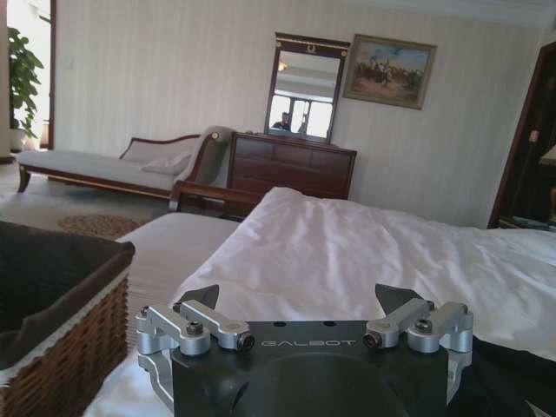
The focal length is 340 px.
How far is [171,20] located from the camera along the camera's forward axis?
11.156ft

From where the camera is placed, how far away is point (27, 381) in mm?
348

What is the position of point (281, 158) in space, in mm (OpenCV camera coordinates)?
(18, -494, 3114)

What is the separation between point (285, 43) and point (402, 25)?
3.708ft

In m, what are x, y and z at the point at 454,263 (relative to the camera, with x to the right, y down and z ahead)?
(0.478, 0.139, 0.932)

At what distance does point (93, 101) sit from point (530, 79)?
4.390 meters

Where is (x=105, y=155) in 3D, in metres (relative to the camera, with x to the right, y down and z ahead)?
(-1.833, -0.600, 3.581)

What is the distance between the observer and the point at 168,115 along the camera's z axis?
358.4cm

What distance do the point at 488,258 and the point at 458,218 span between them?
8.908 feet

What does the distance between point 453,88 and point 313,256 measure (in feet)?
10.710

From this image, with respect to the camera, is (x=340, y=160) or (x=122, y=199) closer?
(x=340, y=160)

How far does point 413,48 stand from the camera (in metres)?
3.276

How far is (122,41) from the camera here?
136.66 inches

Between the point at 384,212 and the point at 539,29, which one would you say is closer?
the point at 384,212

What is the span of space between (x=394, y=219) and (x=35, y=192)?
10.837ft

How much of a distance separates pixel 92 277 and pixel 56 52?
410.5cm

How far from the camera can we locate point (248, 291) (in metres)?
0.534

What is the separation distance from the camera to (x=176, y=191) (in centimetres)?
175.3

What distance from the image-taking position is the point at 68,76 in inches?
140.68

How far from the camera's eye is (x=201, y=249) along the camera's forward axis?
122.2 cm

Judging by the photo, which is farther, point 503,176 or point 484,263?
point 503,176

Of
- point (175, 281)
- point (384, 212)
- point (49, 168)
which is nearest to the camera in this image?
point (175, 281)

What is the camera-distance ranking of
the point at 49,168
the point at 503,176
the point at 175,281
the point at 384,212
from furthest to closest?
1. the point at 503,176
2. the point at 49,168
3. the point at 384,212
4. the point at 175,281
